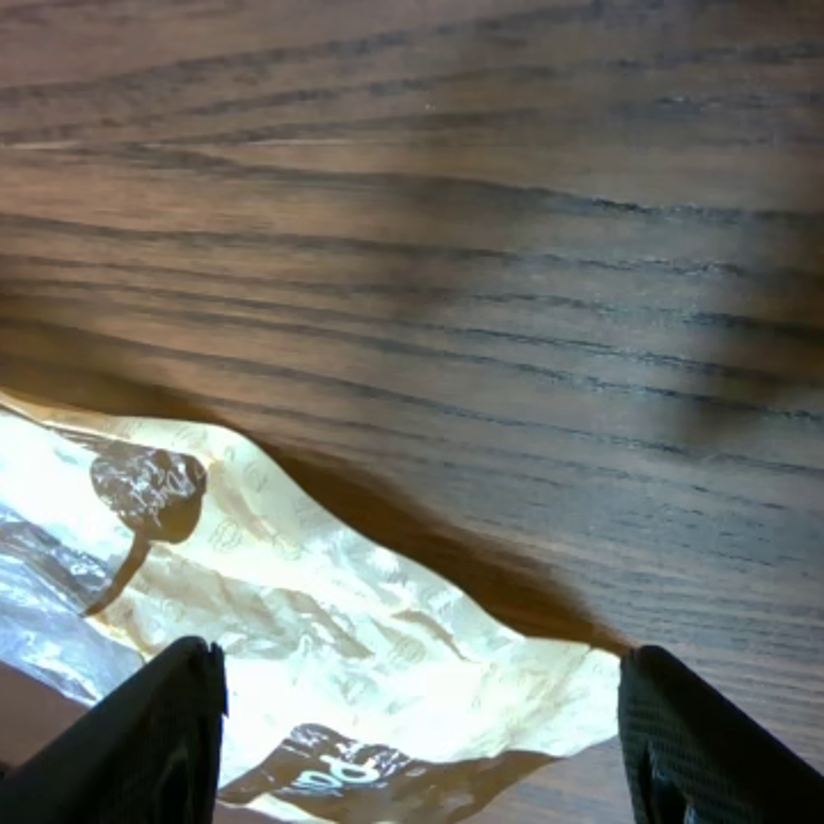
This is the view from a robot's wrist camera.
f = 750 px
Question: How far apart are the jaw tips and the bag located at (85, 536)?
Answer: 0.080 m

